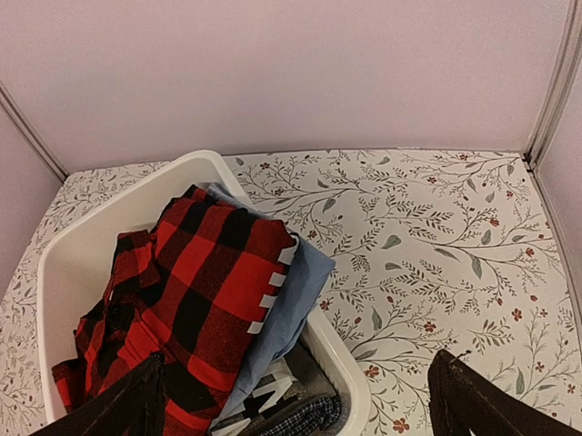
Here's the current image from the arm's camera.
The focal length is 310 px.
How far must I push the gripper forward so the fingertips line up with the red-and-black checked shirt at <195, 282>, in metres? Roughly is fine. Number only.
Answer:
0.11
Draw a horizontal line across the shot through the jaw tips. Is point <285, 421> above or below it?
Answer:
below
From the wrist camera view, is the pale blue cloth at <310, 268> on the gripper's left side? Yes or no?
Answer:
no
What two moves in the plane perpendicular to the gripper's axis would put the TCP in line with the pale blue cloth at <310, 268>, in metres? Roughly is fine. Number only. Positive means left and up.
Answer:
-0.01, -0.04
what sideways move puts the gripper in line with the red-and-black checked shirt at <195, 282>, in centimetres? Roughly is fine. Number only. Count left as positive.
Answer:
7
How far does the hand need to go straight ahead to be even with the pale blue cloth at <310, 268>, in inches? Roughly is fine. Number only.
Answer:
5
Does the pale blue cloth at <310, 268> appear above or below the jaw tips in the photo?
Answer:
above
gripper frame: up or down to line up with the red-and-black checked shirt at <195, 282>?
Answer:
down
